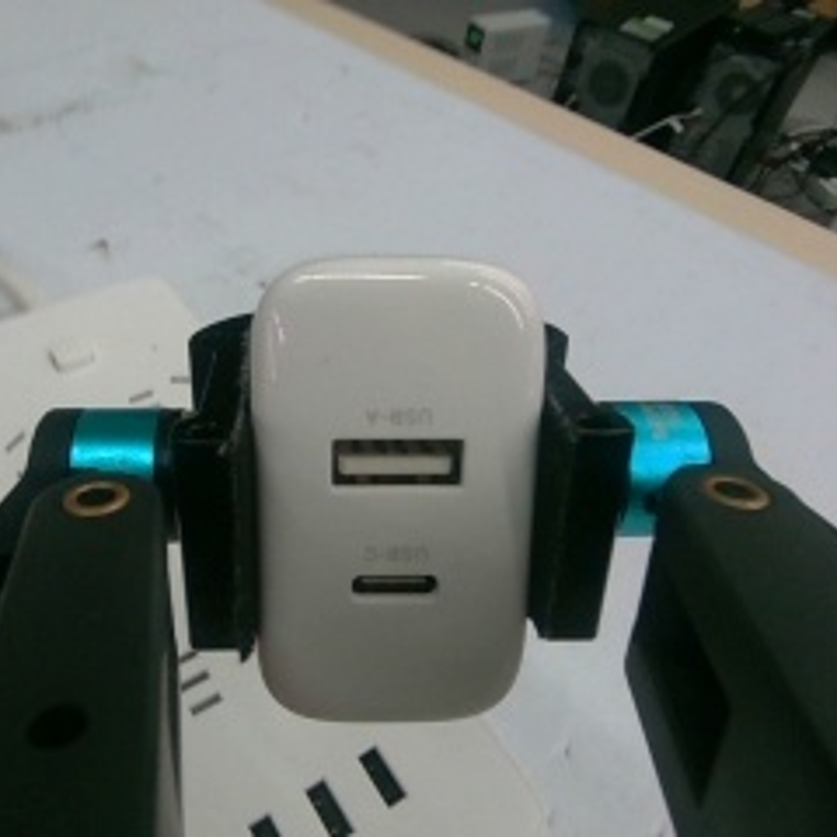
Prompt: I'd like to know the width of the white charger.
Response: Approx. 3.2 cm

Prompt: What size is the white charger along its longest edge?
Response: Approx. 5.7 cm

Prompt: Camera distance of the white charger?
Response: Approx. 8.6 cm

